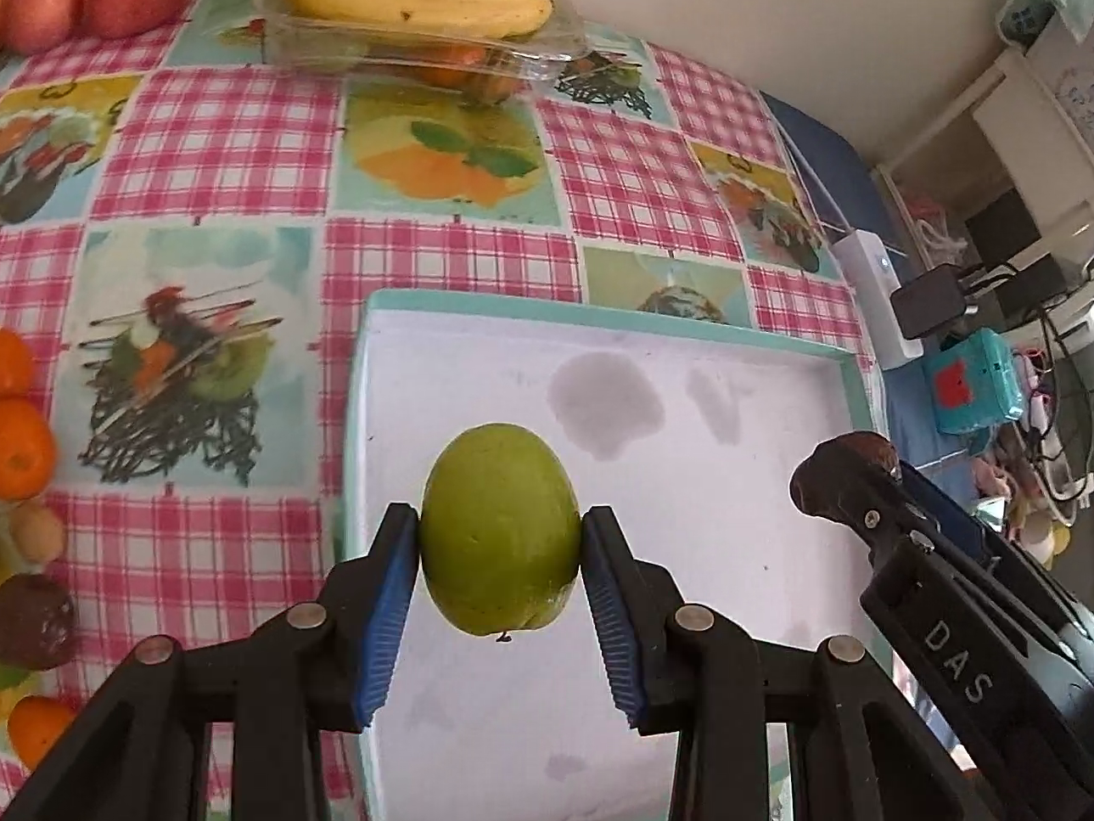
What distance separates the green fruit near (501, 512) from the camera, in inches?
Around 4.0 in.

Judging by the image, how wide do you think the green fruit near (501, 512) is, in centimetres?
Around 3.4 cm.

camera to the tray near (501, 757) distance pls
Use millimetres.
Around 166 mm.

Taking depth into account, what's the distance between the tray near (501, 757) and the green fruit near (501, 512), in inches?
Around 5.4 in.

